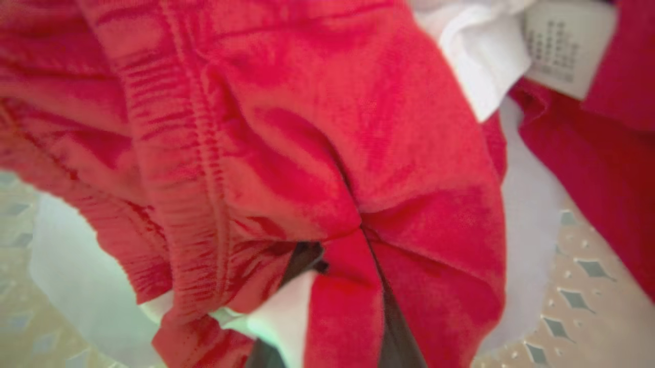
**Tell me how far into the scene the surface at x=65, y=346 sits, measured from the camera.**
93mm, roughly.

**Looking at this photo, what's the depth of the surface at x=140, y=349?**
Maybe 105mm.

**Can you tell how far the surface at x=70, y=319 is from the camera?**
Maybe 99mm.

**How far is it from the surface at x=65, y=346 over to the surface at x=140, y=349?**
Just about 28mm.

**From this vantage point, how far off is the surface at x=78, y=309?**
Somewhere near 101mm.

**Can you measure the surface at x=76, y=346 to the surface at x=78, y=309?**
15mm or so.

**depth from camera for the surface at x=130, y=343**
105mm.

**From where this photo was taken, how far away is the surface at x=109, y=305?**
Estimated at 107mm.

